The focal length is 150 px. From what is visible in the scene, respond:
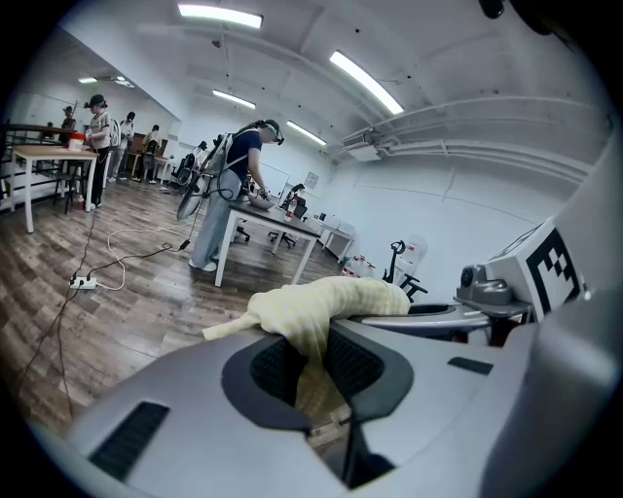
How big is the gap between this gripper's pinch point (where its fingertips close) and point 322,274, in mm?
2381

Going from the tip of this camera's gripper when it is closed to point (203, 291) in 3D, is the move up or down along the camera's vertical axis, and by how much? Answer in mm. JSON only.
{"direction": "down", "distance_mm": 284}

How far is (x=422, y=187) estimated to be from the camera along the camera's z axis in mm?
2134

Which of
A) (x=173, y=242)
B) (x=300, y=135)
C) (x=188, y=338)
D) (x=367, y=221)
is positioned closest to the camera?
(x=188, y=338)

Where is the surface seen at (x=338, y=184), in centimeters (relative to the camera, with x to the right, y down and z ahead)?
(90.3, -218.5, 464.9)

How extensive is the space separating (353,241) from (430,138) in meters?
2.635

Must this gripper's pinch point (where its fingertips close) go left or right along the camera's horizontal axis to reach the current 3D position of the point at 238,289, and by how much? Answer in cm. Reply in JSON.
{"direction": "left", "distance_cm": 67.1}

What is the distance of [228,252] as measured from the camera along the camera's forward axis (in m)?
1.747

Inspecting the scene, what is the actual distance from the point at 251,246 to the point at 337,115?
357.7 centimetres

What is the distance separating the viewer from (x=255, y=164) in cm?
109.3

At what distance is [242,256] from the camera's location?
184.0 centimetres

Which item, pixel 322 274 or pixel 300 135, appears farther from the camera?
pixel 300 135

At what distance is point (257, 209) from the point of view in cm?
120.3

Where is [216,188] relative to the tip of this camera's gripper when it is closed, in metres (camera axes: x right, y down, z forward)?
(-0.806, -0.572, 0.958)

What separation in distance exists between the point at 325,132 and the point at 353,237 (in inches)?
124.60

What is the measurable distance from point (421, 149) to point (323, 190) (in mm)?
3754

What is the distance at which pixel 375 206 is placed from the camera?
9.974 ft

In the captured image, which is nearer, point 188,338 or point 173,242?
point 188,338

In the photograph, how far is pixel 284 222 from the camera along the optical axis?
1.174m

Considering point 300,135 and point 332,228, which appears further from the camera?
point 300,135

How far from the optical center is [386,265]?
2.451m

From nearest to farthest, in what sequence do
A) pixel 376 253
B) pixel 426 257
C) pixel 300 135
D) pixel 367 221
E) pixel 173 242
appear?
pixel 173 242 → pixel 426 257 → pixel 376 253 → pixel 367 221 → pixel 300 135

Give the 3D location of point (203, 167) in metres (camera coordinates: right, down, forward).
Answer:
(-0.921, -0.703, 1.005)

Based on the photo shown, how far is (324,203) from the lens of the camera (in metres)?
5.088

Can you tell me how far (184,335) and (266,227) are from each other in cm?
319.4

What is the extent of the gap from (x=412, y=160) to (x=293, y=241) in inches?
121.84

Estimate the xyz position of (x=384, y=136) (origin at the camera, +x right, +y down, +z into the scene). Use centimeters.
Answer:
(155.2, -241.5, 250.3)
